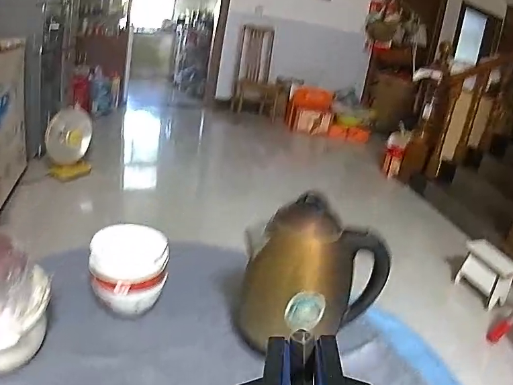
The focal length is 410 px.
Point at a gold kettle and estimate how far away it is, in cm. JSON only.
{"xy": [297, 279], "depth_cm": 53.0}
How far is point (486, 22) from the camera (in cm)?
481.9
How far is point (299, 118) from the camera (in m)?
4.186
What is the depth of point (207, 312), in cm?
65.0
